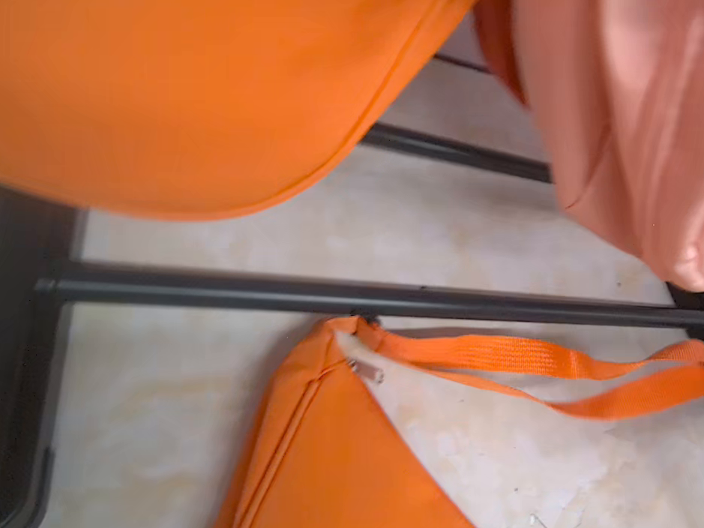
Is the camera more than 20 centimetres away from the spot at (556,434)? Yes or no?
Yes.

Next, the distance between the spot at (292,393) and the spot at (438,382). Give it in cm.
10.7

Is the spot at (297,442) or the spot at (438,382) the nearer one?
spot at (297,442)

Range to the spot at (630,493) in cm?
33.9

